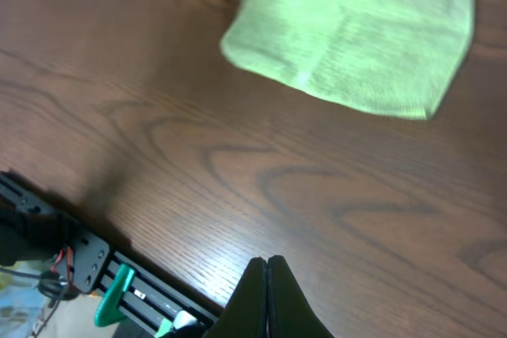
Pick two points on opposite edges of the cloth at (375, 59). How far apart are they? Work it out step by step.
Physical size: about 30.0 cm
Endpoints: (228, 59), (462, 59)
Apparent size = 462 - 228 = 234 px
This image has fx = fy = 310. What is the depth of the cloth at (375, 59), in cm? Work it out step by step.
Distance = focal length * physical size / apparent size = 310 * 30.0 / 234 = 39.7 cm
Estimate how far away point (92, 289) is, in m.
0.389
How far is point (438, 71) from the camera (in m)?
0.353
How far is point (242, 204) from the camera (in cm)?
38.9
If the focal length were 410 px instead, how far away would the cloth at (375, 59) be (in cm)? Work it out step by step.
Distance = focal length * physical size / apparent size = 410 * 30.0 / 234 = 52.6 cm
